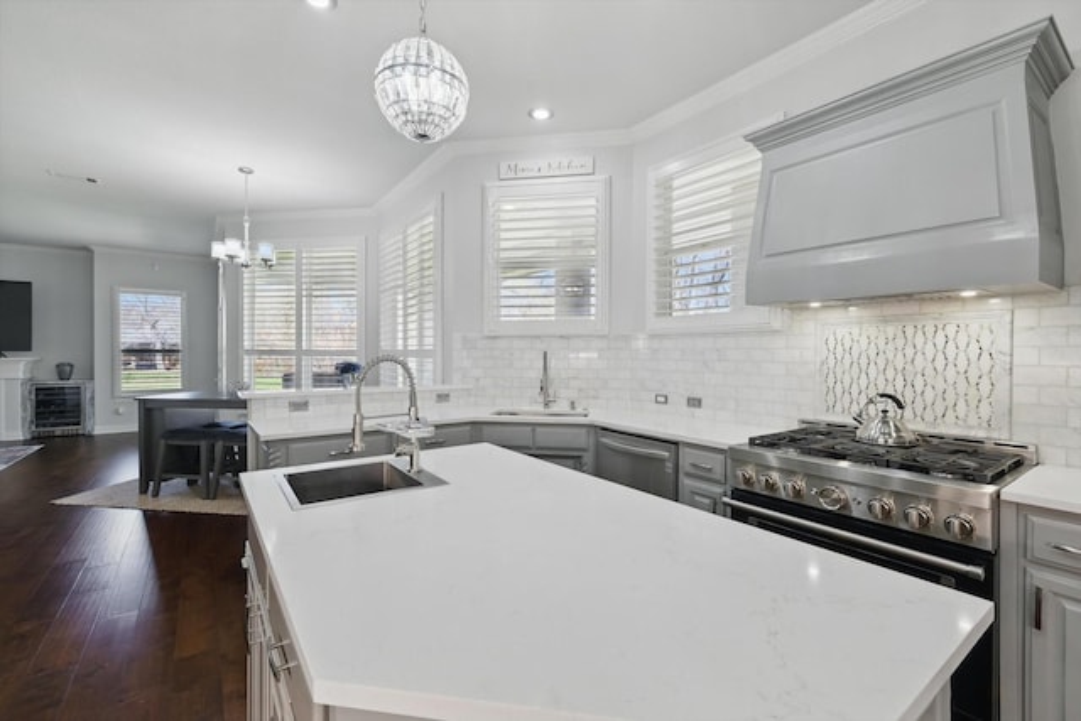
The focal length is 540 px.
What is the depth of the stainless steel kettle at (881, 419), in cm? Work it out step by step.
Edges: (855, 436), (916, 436)
Physical span ≈ 25.2 cm
Span in pixels = 916 - 855 = 61 px
Depth = focal length × physical span / span in pixels = 540 × 25.2 / 61 = 223.1 cm
